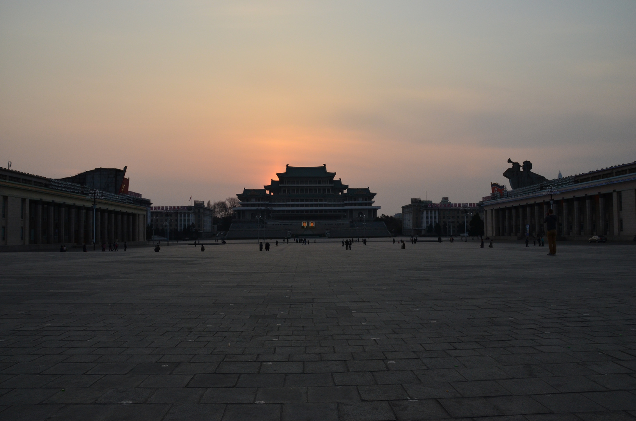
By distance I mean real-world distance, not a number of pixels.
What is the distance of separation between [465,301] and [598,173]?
77550 millimetres

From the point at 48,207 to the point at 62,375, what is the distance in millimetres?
65326

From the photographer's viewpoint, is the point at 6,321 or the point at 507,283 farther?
the point at 507,283

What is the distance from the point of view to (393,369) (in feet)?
18.2

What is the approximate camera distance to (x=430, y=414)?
165 inches

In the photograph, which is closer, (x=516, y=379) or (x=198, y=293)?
(x=516, y=379)

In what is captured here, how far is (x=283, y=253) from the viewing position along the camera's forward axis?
139 ft

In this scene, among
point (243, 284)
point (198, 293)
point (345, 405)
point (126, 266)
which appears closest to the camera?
point (345, 405)

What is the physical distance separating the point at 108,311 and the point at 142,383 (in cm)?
547

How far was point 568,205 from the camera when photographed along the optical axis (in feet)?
257

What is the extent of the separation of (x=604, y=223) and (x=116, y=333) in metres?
77.4

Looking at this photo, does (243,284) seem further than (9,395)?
Yes

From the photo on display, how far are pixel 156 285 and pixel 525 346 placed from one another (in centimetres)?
1185

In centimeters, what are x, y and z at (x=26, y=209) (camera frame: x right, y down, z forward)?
(-3651, -17, 5466)

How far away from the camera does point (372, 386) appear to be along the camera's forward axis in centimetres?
496

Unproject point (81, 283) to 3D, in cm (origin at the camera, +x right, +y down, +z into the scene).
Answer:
(-832, 259, 1534)

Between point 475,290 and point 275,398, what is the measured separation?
9722 mm

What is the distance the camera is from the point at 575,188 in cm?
7369

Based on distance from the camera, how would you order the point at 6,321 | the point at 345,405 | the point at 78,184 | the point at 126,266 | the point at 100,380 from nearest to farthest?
1. the point at 345,405
2. the point at 100,380
3. the point at 6,321
4. the point at 126,266
5. the point at 78,184

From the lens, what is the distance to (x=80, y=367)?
5.73 metres

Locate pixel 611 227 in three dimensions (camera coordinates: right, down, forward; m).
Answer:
(44.53, 2.57, 66.12)

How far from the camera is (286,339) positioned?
7.20 meters

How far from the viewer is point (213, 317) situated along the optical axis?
904 cm
